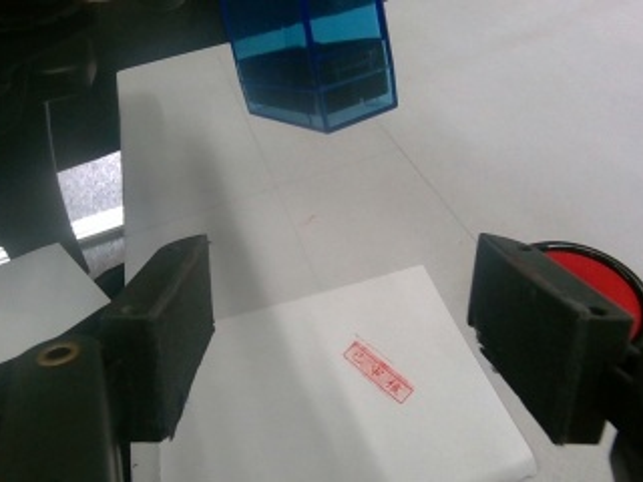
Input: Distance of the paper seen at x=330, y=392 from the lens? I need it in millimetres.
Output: ~199 millimetres
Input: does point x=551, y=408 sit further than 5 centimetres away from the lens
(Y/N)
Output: Y
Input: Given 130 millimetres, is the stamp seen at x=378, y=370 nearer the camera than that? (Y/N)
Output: N
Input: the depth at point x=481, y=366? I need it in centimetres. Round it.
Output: ~20 centimetres
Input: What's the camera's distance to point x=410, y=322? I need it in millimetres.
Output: ~219 millimetres
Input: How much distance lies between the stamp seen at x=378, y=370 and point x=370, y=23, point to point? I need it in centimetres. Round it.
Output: ~15 centimetres
